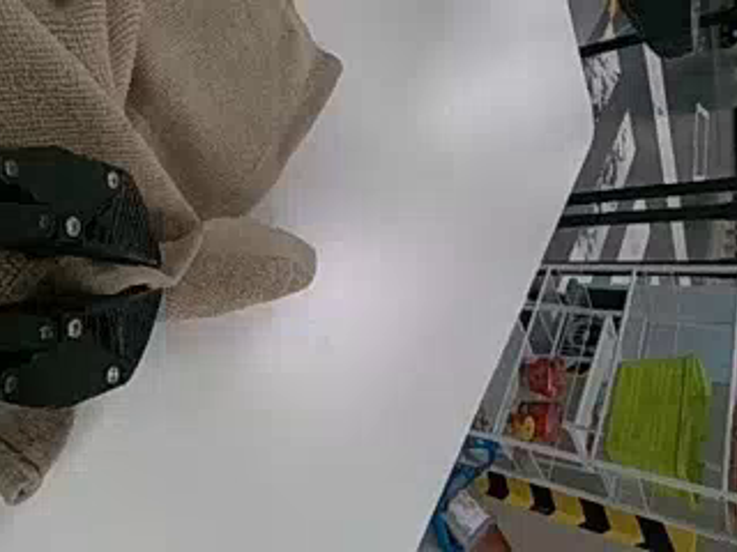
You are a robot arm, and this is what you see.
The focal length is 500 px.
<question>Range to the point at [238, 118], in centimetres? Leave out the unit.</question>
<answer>26</answer>
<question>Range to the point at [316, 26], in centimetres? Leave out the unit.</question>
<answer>33</answer>
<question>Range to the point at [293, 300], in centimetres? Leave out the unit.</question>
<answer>32</answer>
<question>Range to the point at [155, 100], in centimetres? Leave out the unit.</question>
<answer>22</answer>
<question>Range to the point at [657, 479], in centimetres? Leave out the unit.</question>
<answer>124</answer>
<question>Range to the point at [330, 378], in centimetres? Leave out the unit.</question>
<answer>35</answer>
